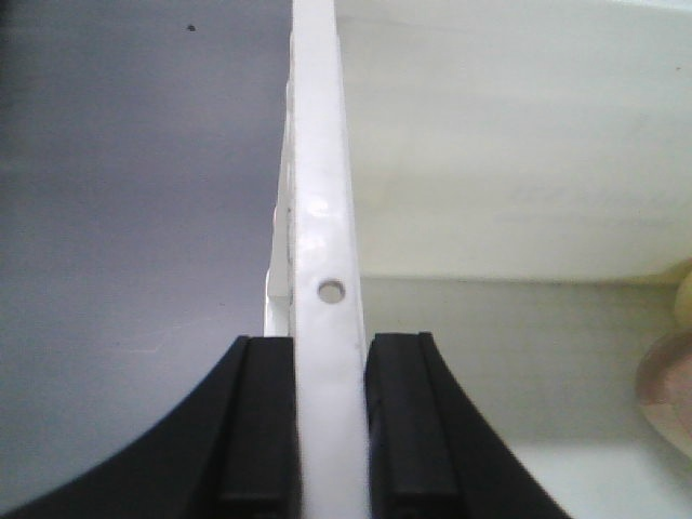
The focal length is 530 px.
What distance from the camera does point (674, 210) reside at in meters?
0.391

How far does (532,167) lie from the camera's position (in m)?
0.297

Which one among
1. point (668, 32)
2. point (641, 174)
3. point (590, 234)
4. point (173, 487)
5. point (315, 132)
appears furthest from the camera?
point (590, 234)

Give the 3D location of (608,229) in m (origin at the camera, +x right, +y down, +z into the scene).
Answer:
(0.219, -0.005, 0.429)

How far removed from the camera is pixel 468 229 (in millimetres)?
403

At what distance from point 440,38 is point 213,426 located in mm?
187

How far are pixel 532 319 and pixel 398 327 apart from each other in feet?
0.527

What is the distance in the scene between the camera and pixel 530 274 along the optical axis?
22.66 inches

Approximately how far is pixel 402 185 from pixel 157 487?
0.258 metres

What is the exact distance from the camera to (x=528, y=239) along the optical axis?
0.440 meters

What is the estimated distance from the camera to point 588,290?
0.627m

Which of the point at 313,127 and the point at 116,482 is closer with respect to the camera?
the point at 116,482

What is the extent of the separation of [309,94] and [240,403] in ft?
0.307

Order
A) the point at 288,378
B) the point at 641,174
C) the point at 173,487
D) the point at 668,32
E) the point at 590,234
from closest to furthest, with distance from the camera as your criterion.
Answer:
the point at 173,487
the point at 288,378
the point at 668,32
the point at 641,174
the point at 590,234

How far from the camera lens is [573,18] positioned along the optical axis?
0.704 ft

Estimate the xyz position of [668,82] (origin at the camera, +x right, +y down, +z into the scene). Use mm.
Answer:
(153, -70, 245)

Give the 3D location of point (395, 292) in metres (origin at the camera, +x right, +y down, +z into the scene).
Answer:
(0.060, 0.056, 0.521)

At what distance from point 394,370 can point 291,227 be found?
5.7cm

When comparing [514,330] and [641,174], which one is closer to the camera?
[641,174]

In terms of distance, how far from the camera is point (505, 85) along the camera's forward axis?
9.48 inches

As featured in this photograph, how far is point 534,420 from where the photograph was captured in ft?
1.335

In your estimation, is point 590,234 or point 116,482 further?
point 590,234

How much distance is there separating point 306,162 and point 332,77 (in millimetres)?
34
